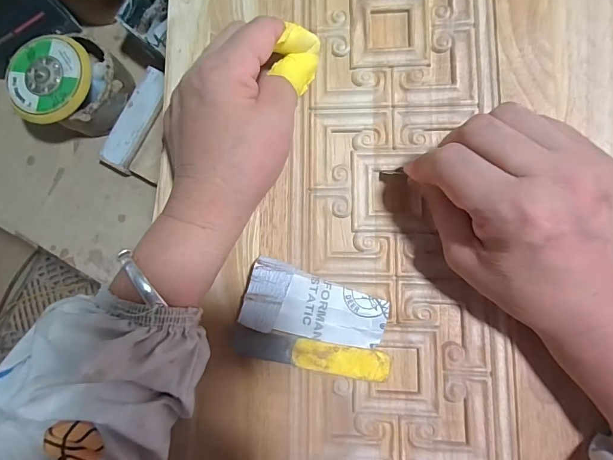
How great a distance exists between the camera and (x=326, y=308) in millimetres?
244

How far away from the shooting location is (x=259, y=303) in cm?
24.2

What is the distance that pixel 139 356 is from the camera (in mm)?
189

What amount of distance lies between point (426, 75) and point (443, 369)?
0.644 ft

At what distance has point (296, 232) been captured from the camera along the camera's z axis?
261mm

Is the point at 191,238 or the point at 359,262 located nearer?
the point at 191,238

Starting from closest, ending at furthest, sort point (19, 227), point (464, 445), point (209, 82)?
point (209, 82) → point (464, 445) → point (19, 227)

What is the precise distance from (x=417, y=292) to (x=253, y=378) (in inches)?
4.76

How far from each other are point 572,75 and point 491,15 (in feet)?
0.216

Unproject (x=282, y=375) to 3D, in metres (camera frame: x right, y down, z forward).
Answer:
(-0.017, 0.095, 0.254)

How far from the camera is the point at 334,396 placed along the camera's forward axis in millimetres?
254

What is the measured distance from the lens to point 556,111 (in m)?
0.258

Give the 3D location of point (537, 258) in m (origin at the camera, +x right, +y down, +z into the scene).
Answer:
(0.108, 0.013, 0.189)

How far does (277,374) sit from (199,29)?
0.251 m

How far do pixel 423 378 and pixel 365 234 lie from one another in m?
0.097

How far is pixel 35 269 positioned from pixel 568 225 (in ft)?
4.913

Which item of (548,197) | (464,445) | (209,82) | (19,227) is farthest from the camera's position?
(19,227)

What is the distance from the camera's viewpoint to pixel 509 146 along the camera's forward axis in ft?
0.620

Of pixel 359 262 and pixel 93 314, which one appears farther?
pixel 359 262

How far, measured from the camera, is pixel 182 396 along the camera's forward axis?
0.672 ft

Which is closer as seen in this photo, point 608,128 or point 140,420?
point 140,420

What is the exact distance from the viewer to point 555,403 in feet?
0.810

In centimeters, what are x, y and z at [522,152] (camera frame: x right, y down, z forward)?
(10.2, -3.7, 18.7)
